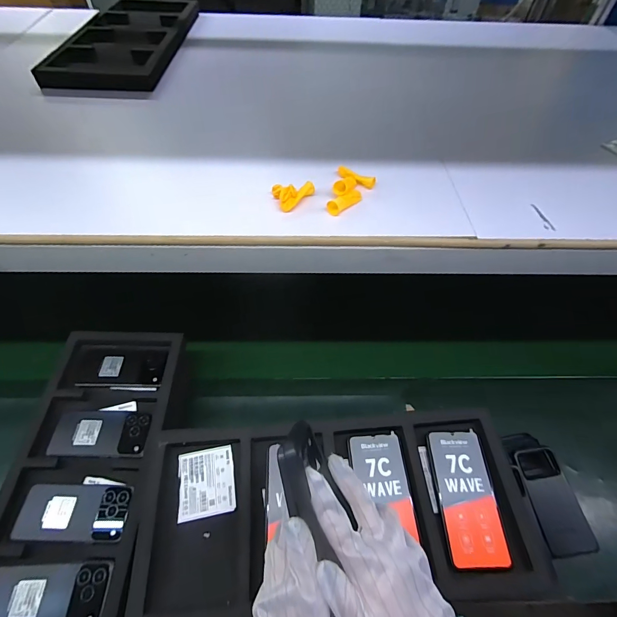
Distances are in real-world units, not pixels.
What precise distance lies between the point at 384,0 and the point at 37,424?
2280 mm

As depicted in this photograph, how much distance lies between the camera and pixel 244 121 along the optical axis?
83.8cm

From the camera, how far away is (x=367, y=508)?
1.015 feet

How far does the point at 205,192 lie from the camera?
869mm

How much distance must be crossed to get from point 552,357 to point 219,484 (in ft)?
2.977

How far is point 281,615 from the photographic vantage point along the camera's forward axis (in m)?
0.266

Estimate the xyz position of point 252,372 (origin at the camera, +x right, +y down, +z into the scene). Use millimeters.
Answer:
(-147, 167, 930)

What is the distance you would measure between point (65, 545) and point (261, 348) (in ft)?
1.782

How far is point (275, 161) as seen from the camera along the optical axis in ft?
2.950

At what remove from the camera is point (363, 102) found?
0.918 meters

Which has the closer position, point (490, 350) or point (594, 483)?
point (594, 483)

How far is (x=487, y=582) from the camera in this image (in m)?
0.419

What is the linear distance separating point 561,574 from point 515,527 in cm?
32.1

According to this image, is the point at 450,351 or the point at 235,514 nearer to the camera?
the point at 235,514

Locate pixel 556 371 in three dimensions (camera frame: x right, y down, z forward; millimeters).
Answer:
(663, 167, 945)

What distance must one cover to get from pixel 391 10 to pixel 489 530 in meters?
2.328

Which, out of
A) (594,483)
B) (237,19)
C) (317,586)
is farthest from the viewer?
(237,19)

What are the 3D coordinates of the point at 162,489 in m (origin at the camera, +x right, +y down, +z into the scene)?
(-0.192, 0.239, 0.467)

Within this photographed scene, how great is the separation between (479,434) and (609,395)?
2.069ft

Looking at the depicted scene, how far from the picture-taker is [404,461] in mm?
493

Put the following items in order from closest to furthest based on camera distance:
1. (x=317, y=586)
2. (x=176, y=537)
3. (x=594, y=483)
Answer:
1. (x=317, y=586)
2. (x=176, y=537)
3. (x=594, y=483)

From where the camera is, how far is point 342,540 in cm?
27.9
